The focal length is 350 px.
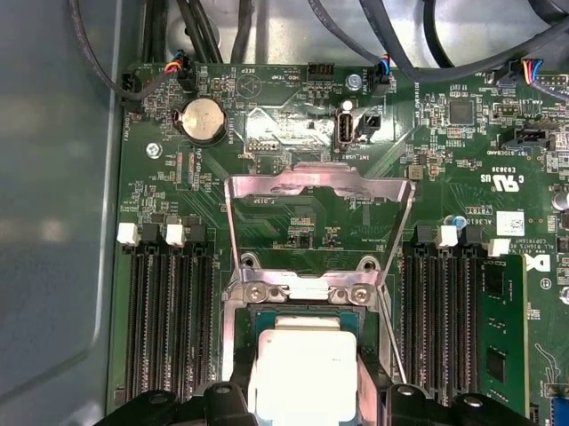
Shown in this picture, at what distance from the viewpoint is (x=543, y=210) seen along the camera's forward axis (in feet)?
0.54

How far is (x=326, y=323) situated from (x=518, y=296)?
0.246 ft

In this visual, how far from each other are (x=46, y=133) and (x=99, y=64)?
3.9 centimetres

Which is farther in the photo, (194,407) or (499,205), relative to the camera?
(499,205)

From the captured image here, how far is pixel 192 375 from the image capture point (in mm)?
158

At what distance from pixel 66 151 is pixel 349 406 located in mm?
151

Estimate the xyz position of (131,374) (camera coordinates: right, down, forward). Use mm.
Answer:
(-69, 71, 158)

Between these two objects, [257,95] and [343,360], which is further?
[257,95]

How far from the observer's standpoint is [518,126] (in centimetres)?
16.7

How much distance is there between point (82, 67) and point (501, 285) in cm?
18.9

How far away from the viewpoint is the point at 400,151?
0.547 feet

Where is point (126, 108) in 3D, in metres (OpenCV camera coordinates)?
(-0.074, -0.051, 0.166)

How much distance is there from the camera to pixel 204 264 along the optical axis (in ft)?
0.53

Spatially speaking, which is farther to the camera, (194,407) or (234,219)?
(234,219)

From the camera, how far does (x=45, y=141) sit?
120mm

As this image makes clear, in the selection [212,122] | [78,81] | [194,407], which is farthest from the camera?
[212,122]

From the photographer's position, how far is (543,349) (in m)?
0.16

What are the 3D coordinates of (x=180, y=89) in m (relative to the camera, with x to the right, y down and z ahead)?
(-0.050, -0.062, 0.170)

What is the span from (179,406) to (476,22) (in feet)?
0.73

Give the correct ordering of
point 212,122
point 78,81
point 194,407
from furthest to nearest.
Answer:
point 212,122
point 78,81
point 194,407

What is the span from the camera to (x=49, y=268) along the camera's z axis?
0.12m

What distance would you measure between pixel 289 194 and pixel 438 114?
8.2cm

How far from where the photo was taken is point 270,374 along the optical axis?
0.15 m
